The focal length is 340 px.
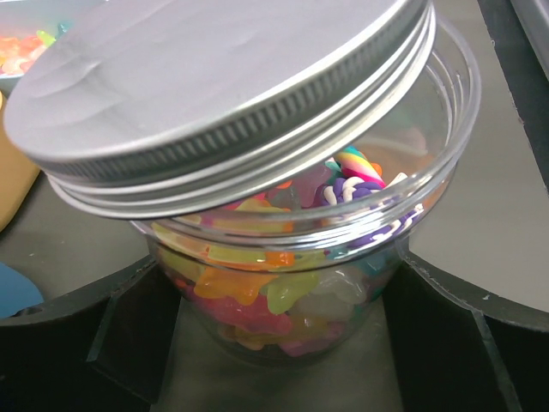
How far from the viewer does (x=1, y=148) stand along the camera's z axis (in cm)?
16.7

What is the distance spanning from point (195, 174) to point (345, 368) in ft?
0.36

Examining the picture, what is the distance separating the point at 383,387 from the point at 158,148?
120 mm

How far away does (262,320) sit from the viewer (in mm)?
93

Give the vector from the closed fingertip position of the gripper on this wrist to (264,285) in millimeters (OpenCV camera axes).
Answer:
(-4, 0, -69)

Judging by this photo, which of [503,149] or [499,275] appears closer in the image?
[499,275]

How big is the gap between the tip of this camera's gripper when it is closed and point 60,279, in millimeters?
106

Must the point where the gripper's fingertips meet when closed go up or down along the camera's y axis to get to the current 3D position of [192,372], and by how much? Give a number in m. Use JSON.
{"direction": "down", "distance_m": 0.046}

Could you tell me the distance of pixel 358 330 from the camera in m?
0.13

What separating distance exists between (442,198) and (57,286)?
190mm

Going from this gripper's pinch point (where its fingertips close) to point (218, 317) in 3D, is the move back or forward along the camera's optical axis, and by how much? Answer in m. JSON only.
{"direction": "back", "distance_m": 0.050}

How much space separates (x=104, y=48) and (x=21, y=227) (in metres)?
0.16

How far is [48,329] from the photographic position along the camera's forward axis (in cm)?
6.1

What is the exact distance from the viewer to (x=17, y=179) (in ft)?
0.58

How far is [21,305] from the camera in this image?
0.419 feet

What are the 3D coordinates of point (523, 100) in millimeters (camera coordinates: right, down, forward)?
(151, -65, 204)

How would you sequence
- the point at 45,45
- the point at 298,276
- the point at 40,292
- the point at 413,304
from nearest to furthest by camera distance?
the point at 298,276 → the point at 413,304 → the point at 40,292 → the point at 45,45

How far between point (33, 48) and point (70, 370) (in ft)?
0.96

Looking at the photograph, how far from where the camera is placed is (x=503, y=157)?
0.18m

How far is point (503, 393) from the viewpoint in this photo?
65mm

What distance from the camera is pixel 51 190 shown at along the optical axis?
0.625 ft

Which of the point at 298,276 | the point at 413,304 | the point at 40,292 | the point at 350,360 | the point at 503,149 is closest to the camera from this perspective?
the point at 298,276

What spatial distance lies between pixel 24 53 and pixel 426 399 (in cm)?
34.2

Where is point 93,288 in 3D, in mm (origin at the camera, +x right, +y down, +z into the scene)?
(-51, 23, 91)

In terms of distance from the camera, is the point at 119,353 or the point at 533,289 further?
the point at 533,289

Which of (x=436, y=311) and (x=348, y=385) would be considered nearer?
(x=436, y=311)

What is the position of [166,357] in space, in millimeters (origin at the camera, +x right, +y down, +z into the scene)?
(-41, 55, 121)
